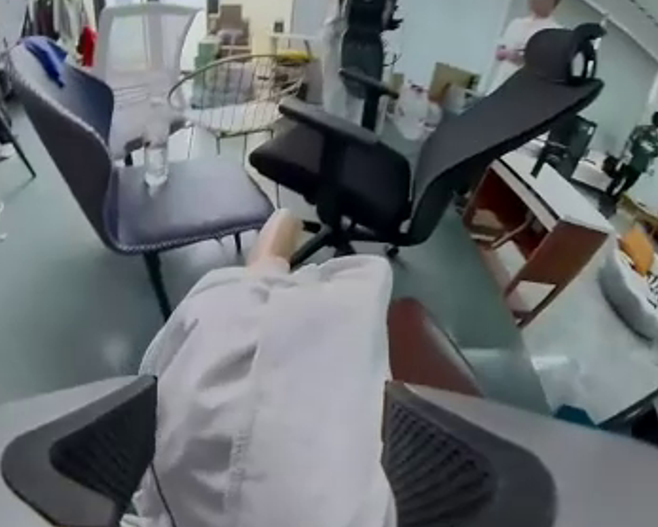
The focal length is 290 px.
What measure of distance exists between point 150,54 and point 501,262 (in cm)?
210.9

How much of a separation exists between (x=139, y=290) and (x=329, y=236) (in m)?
0.73

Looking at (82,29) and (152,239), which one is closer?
(152,239)

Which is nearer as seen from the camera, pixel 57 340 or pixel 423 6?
pixel 57 340

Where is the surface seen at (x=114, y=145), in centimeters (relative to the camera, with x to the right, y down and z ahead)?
(-70.6, -40.1, 73.4)

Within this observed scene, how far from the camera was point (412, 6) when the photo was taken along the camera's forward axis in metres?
2.42

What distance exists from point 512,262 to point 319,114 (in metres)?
1.77

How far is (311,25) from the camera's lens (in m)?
2.60

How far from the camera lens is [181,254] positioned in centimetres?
106.0

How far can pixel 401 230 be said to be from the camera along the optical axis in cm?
86.2

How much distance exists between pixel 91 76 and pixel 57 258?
2.692 ft

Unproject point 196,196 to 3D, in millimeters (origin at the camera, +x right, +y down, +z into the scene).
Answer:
(-314, -161, 617)

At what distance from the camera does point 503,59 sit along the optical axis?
281.1 cm

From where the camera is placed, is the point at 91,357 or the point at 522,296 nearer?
the point at 91,357

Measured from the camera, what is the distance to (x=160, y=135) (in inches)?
20.90

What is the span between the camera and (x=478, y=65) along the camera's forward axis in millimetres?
2880

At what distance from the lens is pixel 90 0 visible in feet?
5.97

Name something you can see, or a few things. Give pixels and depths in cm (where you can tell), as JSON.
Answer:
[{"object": "brown chair", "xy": [437, 340], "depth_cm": 49.4}, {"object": "garment", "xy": [270, 387]}]
